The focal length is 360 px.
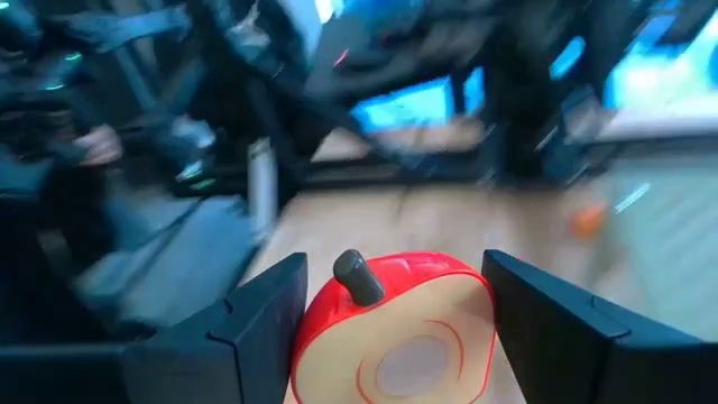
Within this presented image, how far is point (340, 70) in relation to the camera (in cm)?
79.1

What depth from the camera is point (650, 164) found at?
1.464 feet

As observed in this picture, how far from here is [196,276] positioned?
1.743ft

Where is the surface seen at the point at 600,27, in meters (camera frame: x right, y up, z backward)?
(0.139, 0.103, -0.213)

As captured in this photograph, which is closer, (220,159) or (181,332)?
(181,332)

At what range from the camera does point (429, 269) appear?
0.090 metres

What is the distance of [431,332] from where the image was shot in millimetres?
88

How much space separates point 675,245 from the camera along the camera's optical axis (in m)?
0.359

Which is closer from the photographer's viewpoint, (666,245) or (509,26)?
(509,26)

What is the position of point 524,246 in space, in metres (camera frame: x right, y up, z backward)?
(0.179, -0.050, -0.408)

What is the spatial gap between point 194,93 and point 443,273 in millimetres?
536

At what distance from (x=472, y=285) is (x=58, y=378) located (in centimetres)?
7.9

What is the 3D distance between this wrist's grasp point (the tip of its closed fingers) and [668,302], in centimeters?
34.2

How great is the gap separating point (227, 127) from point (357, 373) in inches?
20.97

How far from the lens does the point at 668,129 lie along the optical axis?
0.466 meters

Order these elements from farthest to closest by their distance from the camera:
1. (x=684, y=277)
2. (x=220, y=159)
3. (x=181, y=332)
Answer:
(x=220, y=159) → (x=684, y=277) → (x=181, y=332)

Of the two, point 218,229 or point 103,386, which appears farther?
point 218,229

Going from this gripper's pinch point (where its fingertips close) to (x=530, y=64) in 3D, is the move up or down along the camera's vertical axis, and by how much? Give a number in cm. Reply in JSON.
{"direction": "up", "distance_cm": 10.6}

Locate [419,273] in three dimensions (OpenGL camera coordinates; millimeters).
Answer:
(13, -17, -89)

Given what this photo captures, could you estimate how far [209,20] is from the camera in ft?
1.442

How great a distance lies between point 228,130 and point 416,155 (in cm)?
29.2

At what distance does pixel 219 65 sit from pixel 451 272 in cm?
48.3

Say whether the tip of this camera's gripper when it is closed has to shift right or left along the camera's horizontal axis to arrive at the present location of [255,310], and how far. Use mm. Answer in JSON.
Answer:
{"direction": "left", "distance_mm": 32}

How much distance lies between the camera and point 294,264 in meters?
0.094

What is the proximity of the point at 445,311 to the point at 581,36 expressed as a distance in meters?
0.220

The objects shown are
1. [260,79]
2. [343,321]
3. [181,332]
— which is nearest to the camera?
[181,332]

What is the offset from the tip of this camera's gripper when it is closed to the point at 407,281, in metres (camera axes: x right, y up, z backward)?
(-0.001, 0.000, 0.022)
